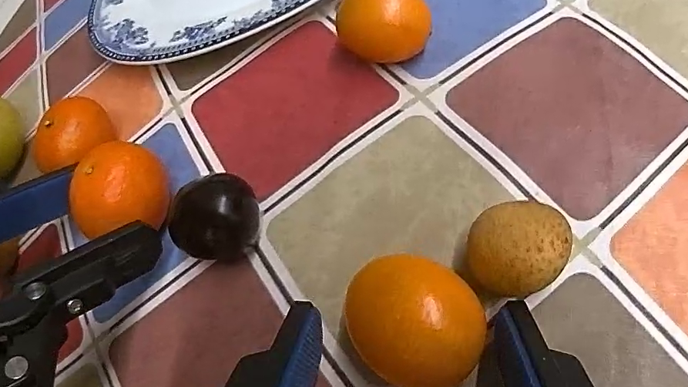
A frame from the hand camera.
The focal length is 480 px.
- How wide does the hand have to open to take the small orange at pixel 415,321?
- approximately 0.035 metres
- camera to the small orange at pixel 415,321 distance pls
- approximately 0.102 metres
